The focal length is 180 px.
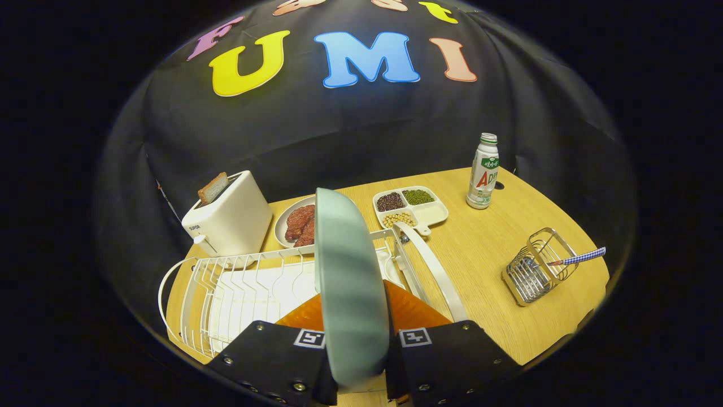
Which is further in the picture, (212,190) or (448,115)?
(448,115)

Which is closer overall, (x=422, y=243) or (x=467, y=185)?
(x=422, y=243)

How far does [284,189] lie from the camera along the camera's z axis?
616mm

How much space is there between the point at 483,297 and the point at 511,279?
0.06 metres

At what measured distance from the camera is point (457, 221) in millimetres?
372

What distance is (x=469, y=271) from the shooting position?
10.23 inches

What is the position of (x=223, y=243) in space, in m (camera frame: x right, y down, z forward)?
(-0.264, 0.069, 0.265)

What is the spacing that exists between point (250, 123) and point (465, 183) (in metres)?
0.72

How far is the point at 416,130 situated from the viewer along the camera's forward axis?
0.60 m

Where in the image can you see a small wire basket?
[536, 272]

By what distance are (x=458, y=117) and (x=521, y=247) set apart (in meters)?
0.61

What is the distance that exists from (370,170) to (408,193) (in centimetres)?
24.4

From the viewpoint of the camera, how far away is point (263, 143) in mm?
503

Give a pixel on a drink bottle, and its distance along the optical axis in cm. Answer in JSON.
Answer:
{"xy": [484, 172], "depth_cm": 33.2}

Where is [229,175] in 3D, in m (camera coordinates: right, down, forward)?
(-0.494, -0.146, 0.523)

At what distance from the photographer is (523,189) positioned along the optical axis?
0.44 meters

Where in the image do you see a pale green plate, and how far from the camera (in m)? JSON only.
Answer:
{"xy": [346, 282], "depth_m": 0.073}

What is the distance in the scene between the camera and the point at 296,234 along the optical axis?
379mm

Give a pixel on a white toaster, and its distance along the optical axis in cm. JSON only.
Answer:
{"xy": [229, 221], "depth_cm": 27.2}

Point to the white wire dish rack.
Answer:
(236, 288)

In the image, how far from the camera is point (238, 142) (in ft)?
1.54

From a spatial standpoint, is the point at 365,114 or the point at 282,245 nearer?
the point at 282,245
